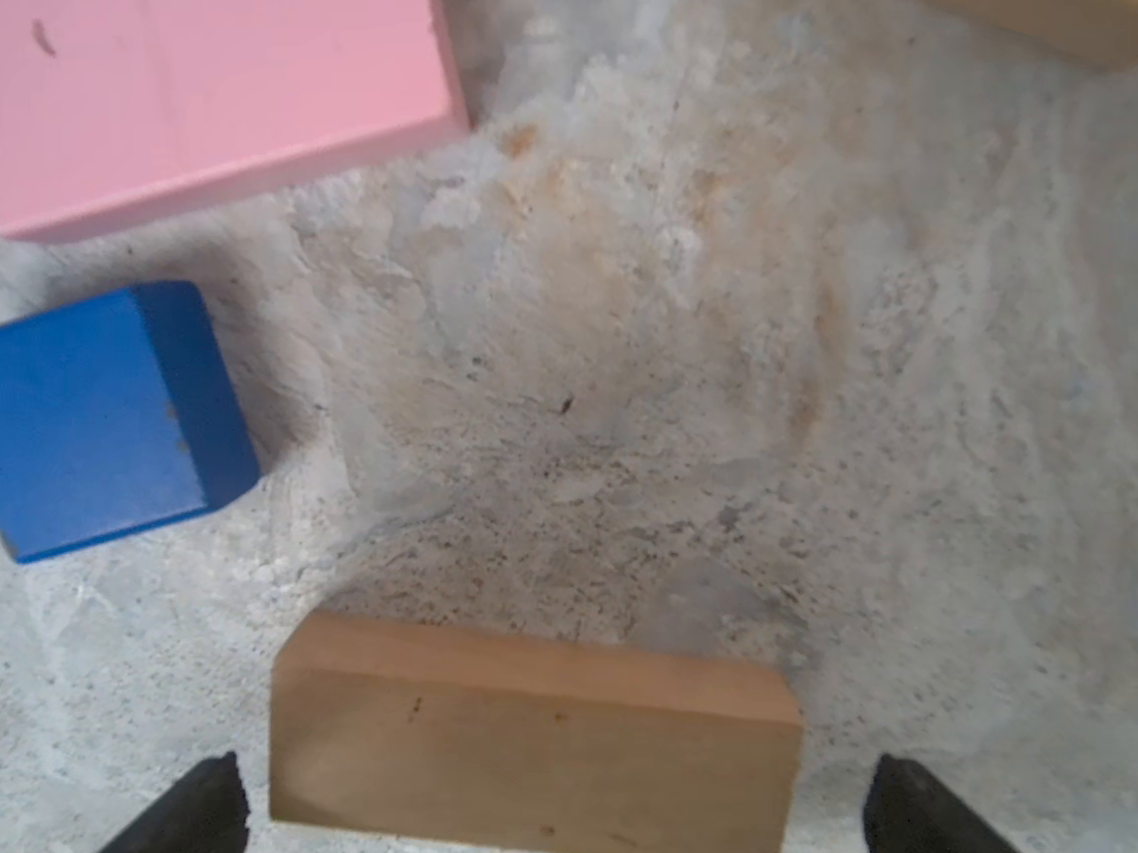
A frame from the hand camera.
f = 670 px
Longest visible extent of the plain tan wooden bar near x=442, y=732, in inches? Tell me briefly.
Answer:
Best guess, 2.9 in.
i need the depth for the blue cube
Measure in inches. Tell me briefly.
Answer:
Roughly 3.4 in from the viewpoint.
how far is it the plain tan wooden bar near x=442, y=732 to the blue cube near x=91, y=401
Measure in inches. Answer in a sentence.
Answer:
The distance is about 2.5 in.
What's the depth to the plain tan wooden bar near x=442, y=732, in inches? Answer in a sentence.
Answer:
Its depth is about 3.8 in.
